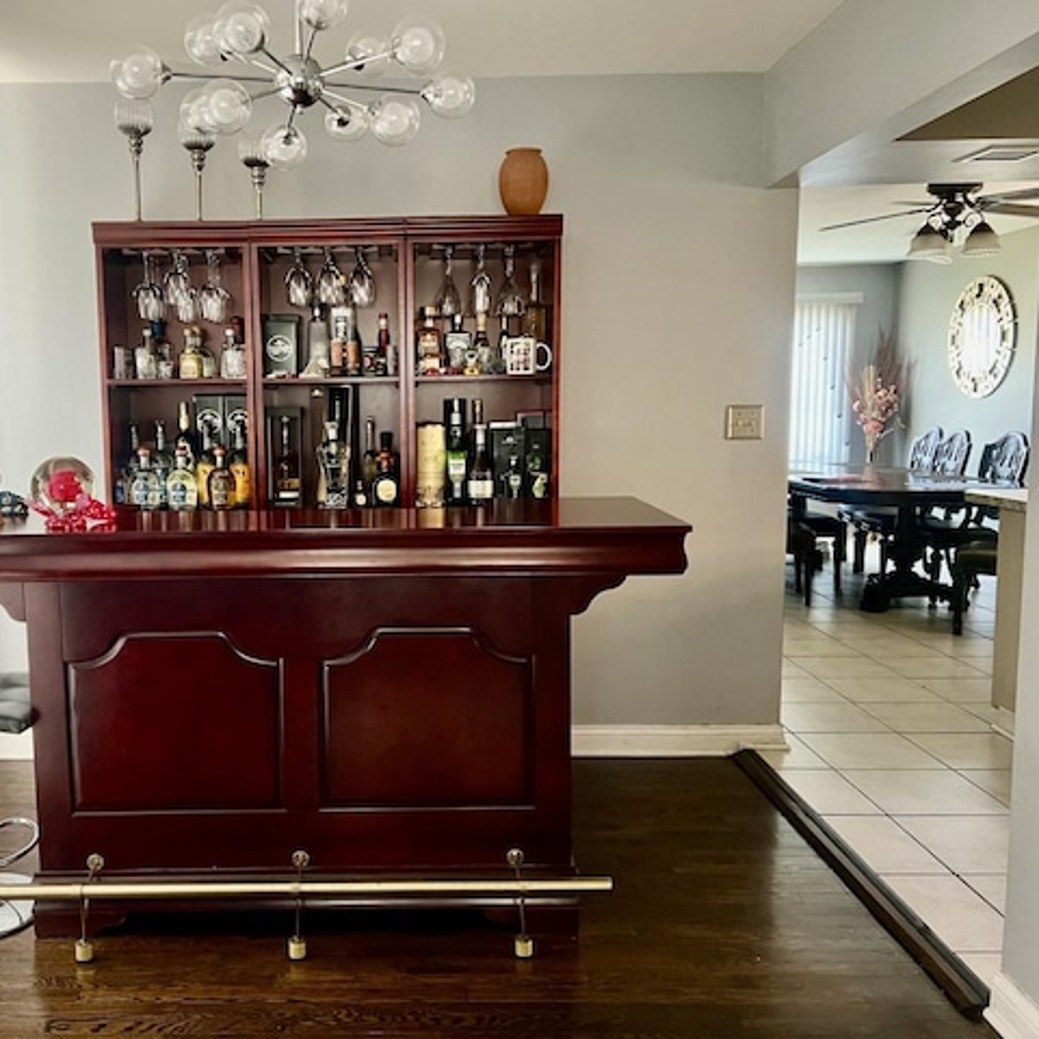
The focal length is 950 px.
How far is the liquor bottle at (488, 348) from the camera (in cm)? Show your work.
Endpoints: (488, 314), (487, 374)
Physical size ≈ 21.9 cm
Size in the image = sqrt((488 - 487)^2 + (374 - 314)^2) = 60 px
Depth = focal length * physical size / size in the image = 950 * 21.9 / 60 = 346.8 cm
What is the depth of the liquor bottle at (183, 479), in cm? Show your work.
Endpoints: (179, 440), (186, 510)
Physical size ≈ 22.6 cm
Size in the image = sqrt((186 - 179)^2 + (510 - 440)^2) = 70 px
Depth = focal length * physical size / size in the image = 950 * 22.6 / 70 = 306.7 cm
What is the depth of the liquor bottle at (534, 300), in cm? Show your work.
Endpoints: (537, 259), (537, 341)
Physical size ≈ 29.7 cm
Size in the image = 341 - 259 = 82 px
Depth = focal length * physical size / size in the image = 950 * 29.7 / 82 = 344.1 cm
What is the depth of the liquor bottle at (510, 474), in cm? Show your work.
Endpoints: (511, 454), (511, 498)
Physical size ≈ 15.8 cm
Size in the image = 498 - 454 = 44 px
Depth = focal length * physical size / size in the image = 950 * 15.8 / 44 = 341.1 cm
